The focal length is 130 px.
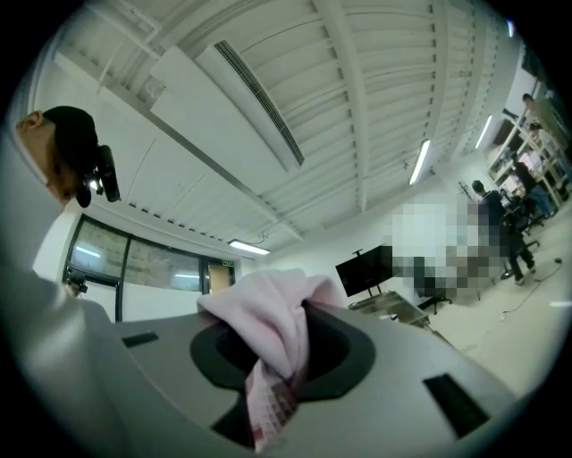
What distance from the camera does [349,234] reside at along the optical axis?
329.5 cm

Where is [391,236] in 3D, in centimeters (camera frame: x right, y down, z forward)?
(257.8, 22.3, 276.4)

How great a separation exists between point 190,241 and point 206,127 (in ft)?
7.62

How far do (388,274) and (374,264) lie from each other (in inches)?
14.04

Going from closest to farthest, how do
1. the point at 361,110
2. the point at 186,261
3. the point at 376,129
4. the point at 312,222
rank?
1. the point at 361,110
2. the point at 376,129
3. the point at 186,261
4. the point at 312,222

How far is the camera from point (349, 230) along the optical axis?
331.8 centimetres

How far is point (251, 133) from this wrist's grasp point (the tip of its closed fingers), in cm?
134.5

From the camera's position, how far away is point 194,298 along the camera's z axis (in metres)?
2.36

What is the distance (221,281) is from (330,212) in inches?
127.75

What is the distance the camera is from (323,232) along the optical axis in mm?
3622

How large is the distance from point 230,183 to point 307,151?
44.59 inches

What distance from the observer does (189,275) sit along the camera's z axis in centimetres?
253.5

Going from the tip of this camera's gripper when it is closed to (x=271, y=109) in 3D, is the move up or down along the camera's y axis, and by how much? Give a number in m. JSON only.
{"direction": "up", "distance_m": 1.042}

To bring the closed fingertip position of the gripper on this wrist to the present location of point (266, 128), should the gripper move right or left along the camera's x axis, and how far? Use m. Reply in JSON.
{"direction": "left", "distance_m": 0.157}

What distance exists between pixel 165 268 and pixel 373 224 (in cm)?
482.8

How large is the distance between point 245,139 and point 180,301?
3.02 metres

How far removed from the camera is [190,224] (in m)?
2.31

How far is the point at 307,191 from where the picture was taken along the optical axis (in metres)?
2.40

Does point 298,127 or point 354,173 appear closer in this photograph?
point 298,127

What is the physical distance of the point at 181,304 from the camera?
6.808 ft

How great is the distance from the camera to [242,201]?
7.202ft

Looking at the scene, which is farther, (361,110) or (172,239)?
(172,239)

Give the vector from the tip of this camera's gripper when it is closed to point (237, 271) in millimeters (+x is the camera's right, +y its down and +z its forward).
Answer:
(-1326, 1175, 3432)

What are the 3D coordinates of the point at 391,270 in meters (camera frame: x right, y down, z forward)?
(2.147, 0.871, 2.235)

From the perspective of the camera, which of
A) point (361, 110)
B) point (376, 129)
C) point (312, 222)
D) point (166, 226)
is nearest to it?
point (361, 110)

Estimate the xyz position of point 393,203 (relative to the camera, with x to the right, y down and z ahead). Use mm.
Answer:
(2842, -626, 2954)

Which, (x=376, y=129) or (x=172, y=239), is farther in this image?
(x=172, y=239)
